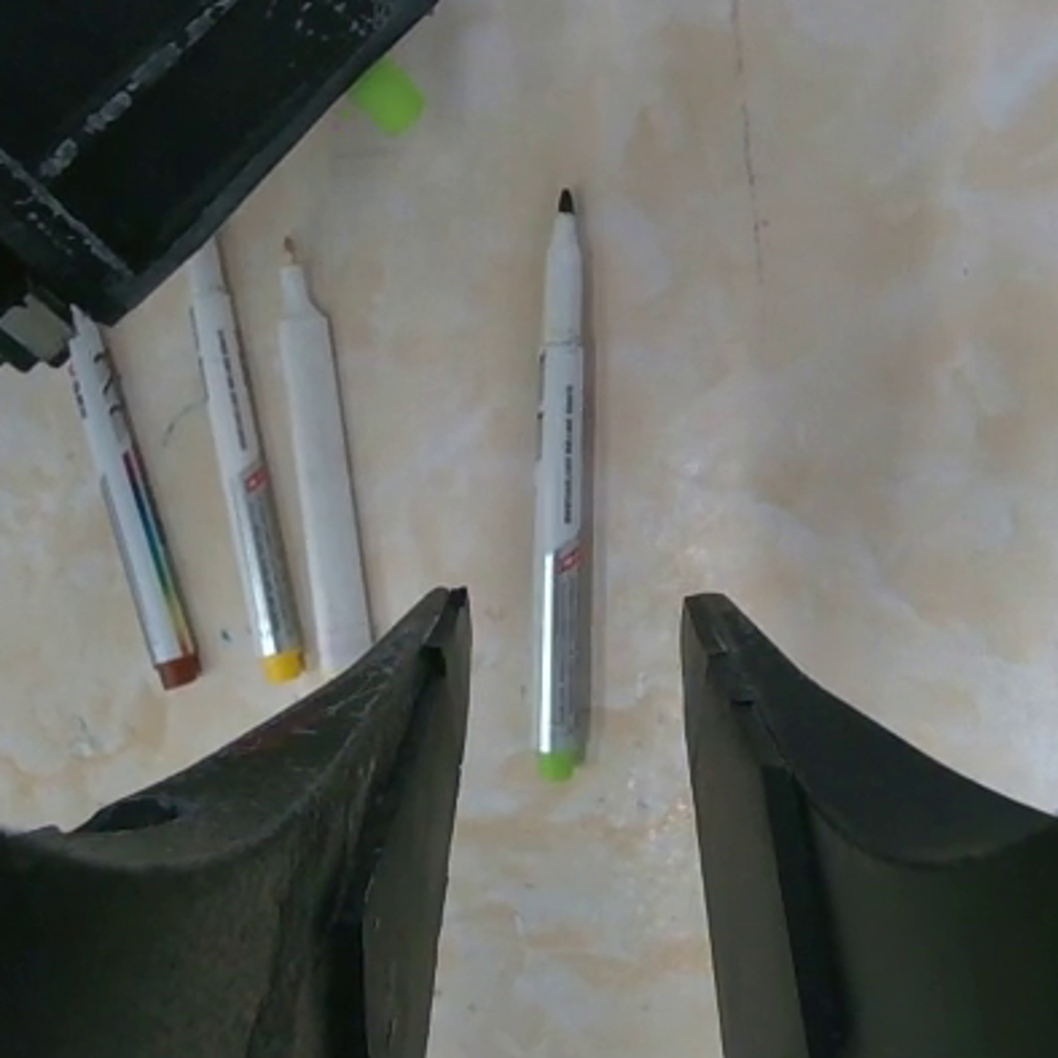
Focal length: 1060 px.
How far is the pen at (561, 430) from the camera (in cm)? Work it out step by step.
Physical size ~ 13.5 cm
Edge pixels: (561, 202), (561, 780)
Size in pixels = 780 - 202 = 578 px
Distance from the camera = focal length * physical size / size in pixels = 1060 * 13.5 / 578 = 24.8 cm
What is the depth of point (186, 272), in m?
0.28
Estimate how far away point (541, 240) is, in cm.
24.4
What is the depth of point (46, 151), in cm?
16.6
